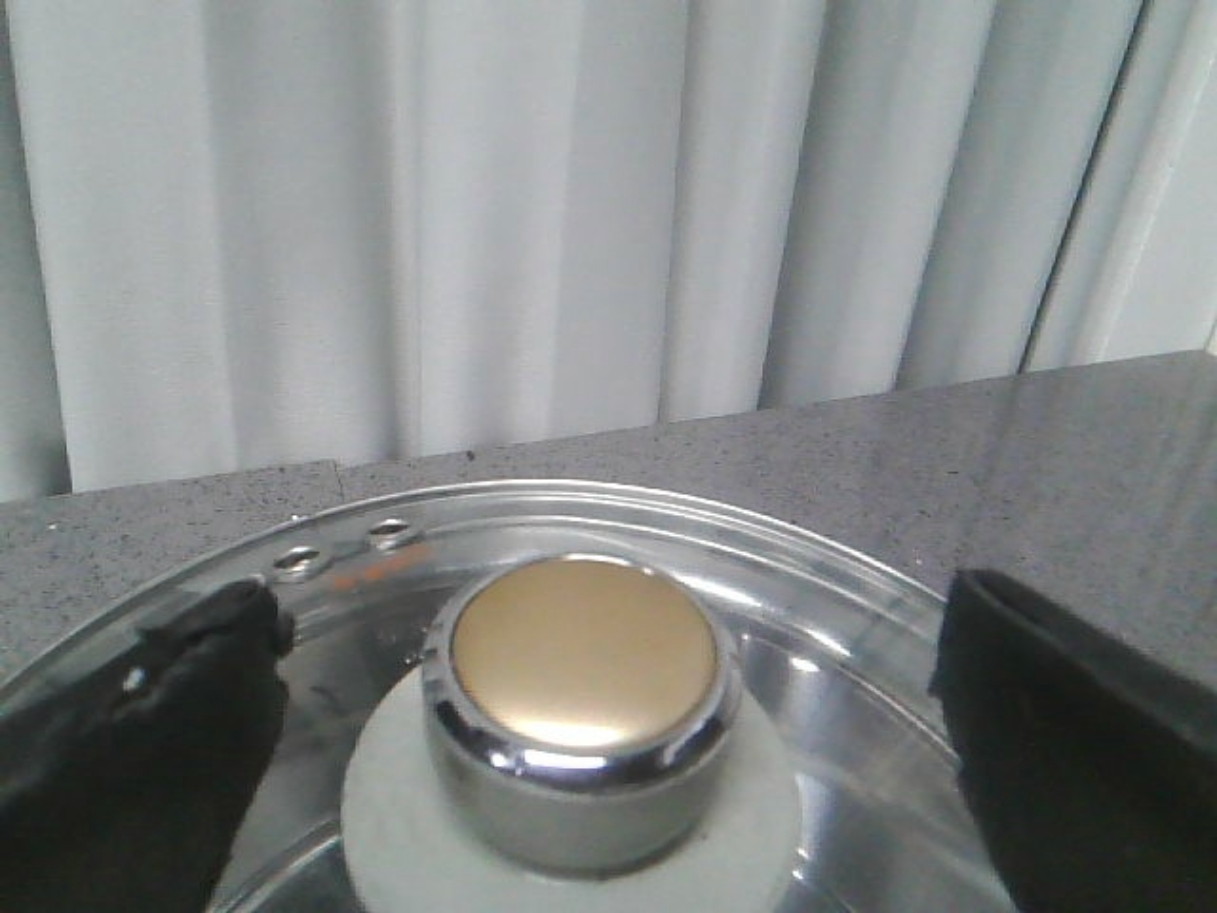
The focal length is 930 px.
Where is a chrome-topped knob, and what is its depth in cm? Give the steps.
Position in the image: (580, 679)
Edges: (580, 556), (580, 872)
Apparent size = 872 − 556 = 316 px
Real size ≈ 4.6 cm
Distance = focal length × real size ÷ apparent size = 930 × 4.6 ÷ 316 = 13.5 cm
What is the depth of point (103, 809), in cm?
7.1
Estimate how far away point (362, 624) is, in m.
0.244
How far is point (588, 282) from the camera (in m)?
0.514
